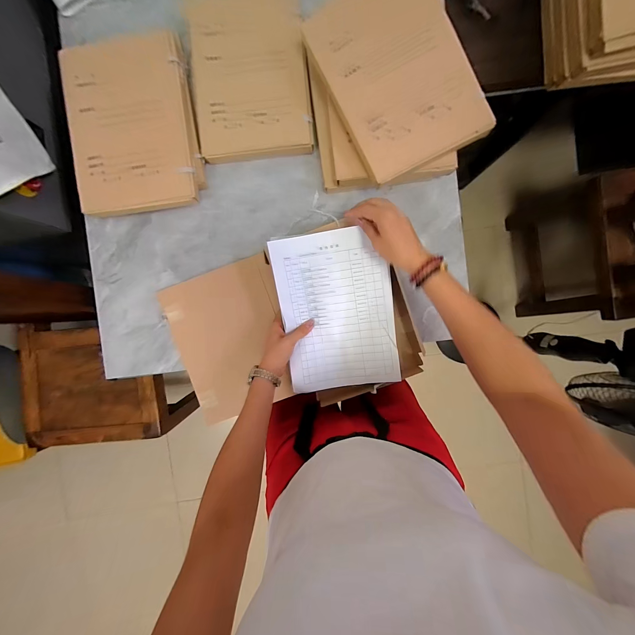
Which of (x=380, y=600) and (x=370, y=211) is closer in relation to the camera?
(x=380, y=600)

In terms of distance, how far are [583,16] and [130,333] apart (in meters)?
1.081

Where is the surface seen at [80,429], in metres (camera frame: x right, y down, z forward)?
(-0.873, 0.414, 1.002)

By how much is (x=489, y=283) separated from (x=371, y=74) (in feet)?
4.140

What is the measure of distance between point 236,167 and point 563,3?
71.9 centimetres

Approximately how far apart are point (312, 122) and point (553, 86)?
51.9cm

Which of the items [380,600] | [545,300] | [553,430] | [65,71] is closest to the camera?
[380,600]

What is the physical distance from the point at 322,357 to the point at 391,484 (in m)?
0.266

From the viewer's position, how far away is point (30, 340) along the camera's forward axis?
92.9cm

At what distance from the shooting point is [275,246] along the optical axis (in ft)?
1.610

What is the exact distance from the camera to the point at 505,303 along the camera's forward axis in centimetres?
140.4

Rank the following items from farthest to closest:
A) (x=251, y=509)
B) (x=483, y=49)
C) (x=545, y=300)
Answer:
(x=545, y=300) → (x=483, y=49) → (x=251, y=509)

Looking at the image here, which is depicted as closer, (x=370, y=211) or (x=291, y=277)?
(x=370, y=211)

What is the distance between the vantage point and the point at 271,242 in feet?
1.598

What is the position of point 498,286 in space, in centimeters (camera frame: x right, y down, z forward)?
(93.1, -16.0, 139.5)

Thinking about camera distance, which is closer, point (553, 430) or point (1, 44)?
point (553, 430)

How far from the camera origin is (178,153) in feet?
1.708

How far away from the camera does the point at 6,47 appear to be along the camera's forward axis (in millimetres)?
529

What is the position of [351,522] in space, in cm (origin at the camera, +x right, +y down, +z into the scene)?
(3.2, 19.3, 25.5)

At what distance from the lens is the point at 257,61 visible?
538 mm

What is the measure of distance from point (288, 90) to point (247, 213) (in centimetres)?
24.8

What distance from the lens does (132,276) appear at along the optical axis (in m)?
0.593

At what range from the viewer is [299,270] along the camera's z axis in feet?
1.681
